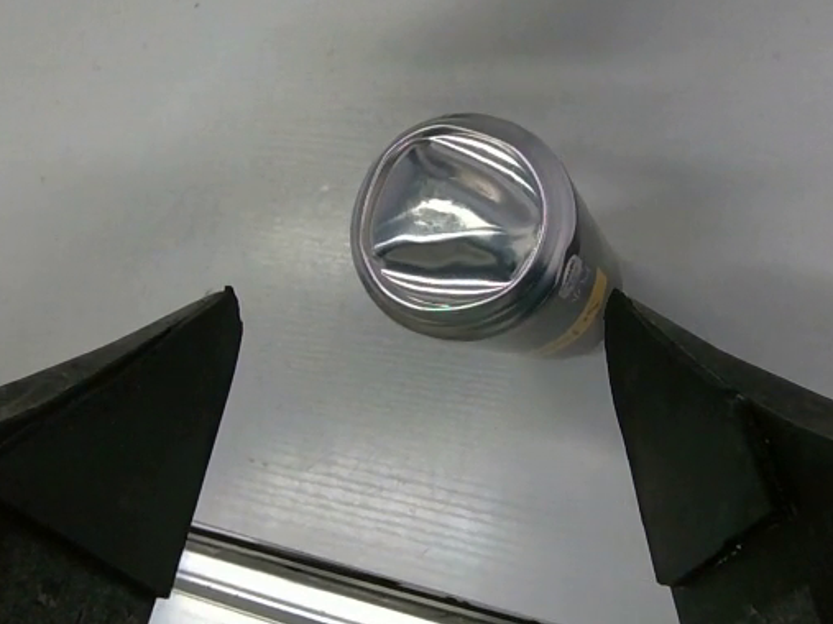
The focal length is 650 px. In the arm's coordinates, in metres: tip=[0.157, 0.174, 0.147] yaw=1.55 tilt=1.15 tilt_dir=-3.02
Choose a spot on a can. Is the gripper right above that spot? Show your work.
Can: pixel (478, 243)
Going straight down, the gripper lands at: (419, 313)
Offset right in the picture ≈ 0.015 m
Offset up in the picture ≈ 0.015 m
Picture right, in the arm's axes = (cos(yaw), sin(yaw)) = (cos(1.55), sin(1.55)) = (0.021, 1.000)
Picture up, in the arm's axes = (-sin(yaw), cos(yaw)) = (-1.000, 0.021)
Move = offset right × picture right + offset up × picture up = 0.015 × (0.021, 1.000) + 0.015 × (-1.000, 0.021) = (-0.015, 0.015) m
Target = tip + move = (0.157, 0.174) + (-0.015, 0.015) = (0.142, 0.189) m
Length of the move = √((-0.015)² + 0.015²) = 0.021 m
Lined up (within 0.02 m)? 0.021 ≥ 0.02, so no
